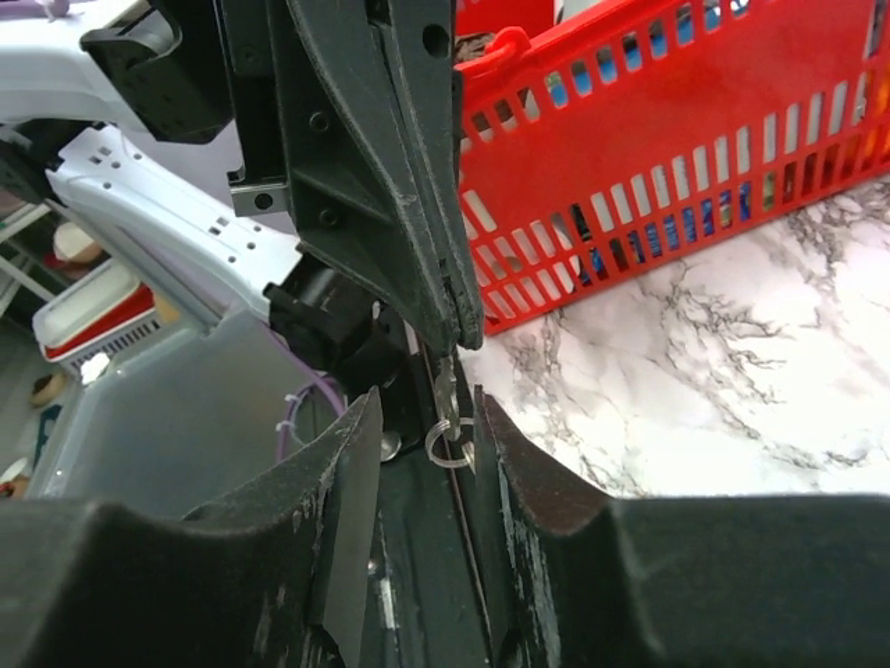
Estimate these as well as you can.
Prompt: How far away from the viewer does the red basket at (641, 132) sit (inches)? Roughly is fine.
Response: 14 inches.

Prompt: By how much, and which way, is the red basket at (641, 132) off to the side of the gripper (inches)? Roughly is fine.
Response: 5 inches right.

